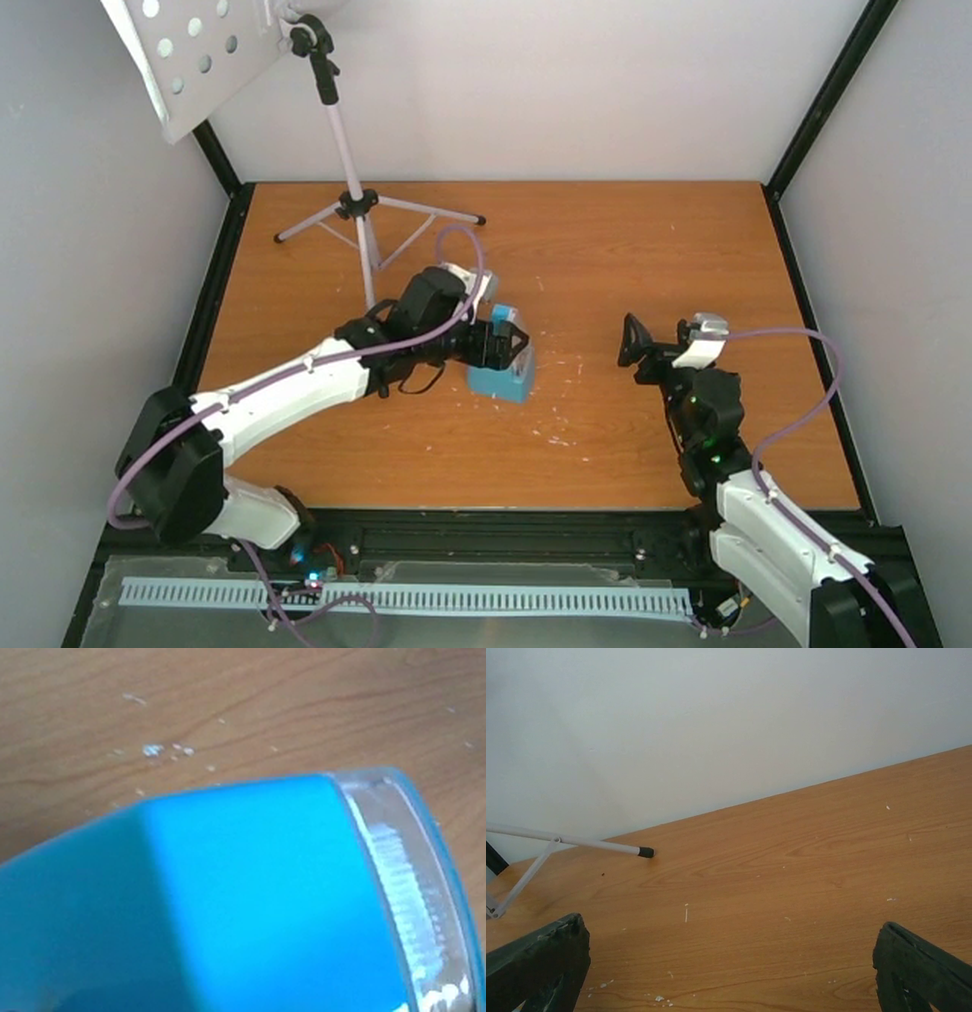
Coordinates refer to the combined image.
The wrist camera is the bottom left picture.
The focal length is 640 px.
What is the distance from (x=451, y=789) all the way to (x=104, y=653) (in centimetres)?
19.3

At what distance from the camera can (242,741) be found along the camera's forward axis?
1.007 feet

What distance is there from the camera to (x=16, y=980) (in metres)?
0.111

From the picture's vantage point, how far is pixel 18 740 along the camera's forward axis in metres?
0.269

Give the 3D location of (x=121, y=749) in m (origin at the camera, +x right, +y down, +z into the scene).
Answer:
(-0.052, -0.035, 0.284)

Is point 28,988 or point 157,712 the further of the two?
point 157,712

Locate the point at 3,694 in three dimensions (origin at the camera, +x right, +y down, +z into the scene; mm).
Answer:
(-98, -56, 273)

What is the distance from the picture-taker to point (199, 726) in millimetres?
301

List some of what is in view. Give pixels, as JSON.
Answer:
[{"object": "metronome", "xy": [230, 964]}]

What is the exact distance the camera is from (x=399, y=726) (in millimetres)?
345

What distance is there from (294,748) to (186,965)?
0.243 m

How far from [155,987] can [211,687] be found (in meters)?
0.241

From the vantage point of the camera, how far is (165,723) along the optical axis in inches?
11.64

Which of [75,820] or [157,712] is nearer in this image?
[75,820]

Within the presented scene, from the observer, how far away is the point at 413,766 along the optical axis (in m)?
0.341

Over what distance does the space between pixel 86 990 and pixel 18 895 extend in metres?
0.024

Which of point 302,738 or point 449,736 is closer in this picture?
point 302,738

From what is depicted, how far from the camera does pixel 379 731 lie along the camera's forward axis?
0.339m
